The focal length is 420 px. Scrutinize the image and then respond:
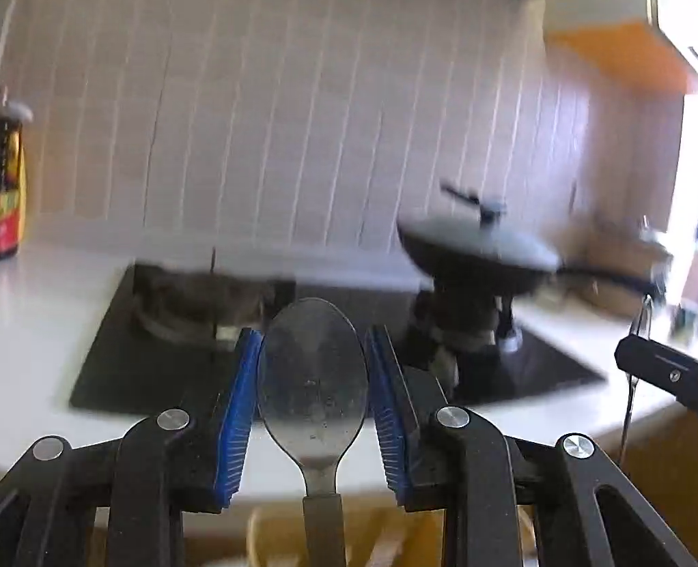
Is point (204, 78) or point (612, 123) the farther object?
point (612, 123)

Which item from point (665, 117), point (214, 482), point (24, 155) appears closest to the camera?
point (214, 482)

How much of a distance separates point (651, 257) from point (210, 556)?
110.2 cm

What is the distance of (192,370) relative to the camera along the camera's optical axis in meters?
0.421

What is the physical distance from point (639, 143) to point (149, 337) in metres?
1.506

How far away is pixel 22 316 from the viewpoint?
0.404 m

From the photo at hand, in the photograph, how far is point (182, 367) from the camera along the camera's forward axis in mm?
420

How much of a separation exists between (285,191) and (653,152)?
1.209 meters

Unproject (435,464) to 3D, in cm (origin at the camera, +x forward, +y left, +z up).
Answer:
(7.5, -1.7, -3.5)

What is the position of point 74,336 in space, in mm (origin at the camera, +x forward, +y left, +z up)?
(410, 314, -70)

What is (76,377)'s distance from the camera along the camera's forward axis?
34.4 centimetres

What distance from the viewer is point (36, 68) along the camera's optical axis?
0.551 m

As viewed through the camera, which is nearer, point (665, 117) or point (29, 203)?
point (29, 203)

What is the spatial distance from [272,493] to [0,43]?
34.11 inches

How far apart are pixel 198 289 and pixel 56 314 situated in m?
0.198

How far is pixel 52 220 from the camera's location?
2.186 ft

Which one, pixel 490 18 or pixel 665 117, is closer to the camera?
pixel 490 18

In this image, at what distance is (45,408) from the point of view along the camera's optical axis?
289 mm

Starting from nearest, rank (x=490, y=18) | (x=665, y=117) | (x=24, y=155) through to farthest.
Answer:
(x=24, y=155) < (x=490, y=18) < (x=665, y=117)

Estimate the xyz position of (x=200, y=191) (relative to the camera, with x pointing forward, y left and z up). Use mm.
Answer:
(754, 284, 174)

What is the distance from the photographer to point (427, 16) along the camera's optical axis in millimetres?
776

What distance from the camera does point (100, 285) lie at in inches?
22.06

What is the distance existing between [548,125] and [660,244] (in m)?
0.438
